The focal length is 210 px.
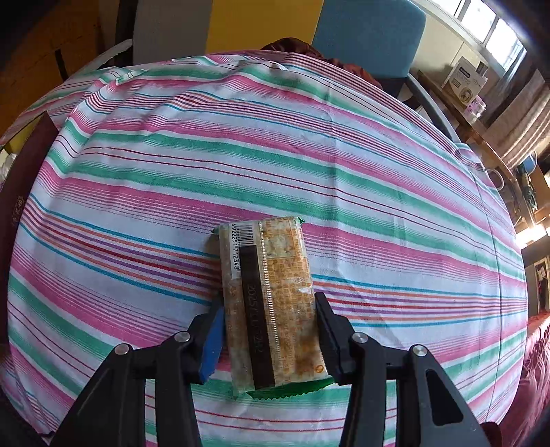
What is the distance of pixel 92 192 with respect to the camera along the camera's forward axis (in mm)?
131

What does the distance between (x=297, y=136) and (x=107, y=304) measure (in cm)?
21.6

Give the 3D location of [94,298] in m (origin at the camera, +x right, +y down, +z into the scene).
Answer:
(-0.122, 0.040, 0.104)

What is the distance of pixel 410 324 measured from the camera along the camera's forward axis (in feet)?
0.44

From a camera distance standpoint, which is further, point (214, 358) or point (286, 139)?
point (286, 139)

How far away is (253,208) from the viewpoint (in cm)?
15.2

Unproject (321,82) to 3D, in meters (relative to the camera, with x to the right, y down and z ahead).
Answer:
(0.068, -0.209, 0.216)

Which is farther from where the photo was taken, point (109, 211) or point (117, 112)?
point (117, 112)

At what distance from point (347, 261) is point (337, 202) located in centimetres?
5.1

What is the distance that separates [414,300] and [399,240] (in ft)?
0.18

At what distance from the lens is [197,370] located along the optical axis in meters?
0.06

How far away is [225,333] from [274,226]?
0.07 metres

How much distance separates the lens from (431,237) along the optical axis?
17.3 cm

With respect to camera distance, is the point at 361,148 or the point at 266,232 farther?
the point at 361,148

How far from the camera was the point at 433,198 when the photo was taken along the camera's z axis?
19.7cm

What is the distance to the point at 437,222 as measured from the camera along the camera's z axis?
183 mm

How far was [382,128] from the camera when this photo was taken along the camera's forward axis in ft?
0.74

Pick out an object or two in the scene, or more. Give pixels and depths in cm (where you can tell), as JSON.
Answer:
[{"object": "striped tablecloth", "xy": [309, 137], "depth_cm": 19.2}, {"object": "clear crinkly cracker packet", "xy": [271, 303]}]
